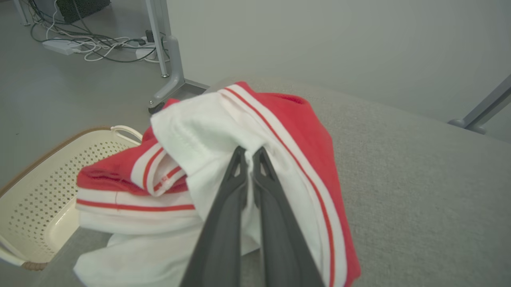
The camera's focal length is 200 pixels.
**Question:** How far is the garment at (288, 143) from where the picture was taken? Use centimeters. Reply in plain English.
**Answer:** Estimated at 11.4 cm.

**Question:** Which is further into the scene, the power strip at (60, 45) or the cream perforated laundry basket at (39, 190)? Reply in plain English.
**Answer:** I think the power strip.

**Question:** Pixel (378, 86) is less than 30 cm from camera, true? (yes/no)
**Answer:** no

